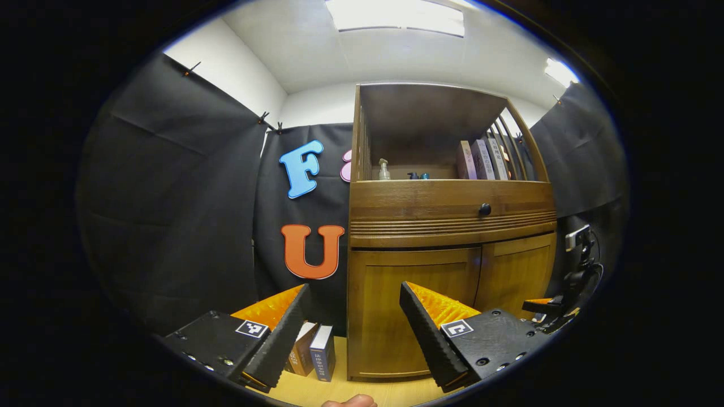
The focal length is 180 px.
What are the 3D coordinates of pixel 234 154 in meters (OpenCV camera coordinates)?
(-0.588, -0.269, 0.661)

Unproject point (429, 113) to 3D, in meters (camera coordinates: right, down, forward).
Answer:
(0.268, -0.409, 0.592)

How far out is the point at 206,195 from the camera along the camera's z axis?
53.0cm

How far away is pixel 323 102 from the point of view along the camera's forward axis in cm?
144.4

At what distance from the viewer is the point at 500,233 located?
290 mm

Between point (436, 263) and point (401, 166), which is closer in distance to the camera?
point (436, 263)

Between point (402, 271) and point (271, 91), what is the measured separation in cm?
193.0

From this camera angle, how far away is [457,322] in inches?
2.53

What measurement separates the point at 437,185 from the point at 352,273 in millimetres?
258

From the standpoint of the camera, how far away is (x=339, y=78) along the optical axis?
4.757ft

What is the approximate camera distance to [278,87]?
1344mm

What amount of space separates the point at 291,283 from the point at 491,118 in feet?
4.15

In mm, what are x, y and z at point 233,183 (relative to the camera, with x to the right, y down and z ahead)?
(-573, -112, 662)

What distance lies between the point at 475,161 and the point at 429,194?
1.650 ft

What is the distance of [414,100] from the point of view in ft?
1.75

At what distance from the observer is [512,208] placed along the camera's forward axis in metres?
0.30

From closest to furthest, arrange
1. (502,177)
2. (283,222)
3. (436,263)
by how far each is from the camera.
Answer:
(436,263) < (502,177) < (283,222)

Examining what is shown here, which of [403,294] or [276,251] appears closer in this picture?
[403,294]

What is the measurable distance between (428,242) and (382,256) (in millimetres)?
92

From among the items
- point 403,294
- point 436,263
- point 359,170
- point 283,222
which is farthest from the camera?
point 283,222

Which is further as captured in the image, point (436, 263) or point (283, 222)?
point (283, 222)

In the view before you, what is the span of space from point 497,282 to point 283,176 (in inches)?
40.03

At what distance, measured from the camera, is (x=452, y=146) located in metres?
0.76
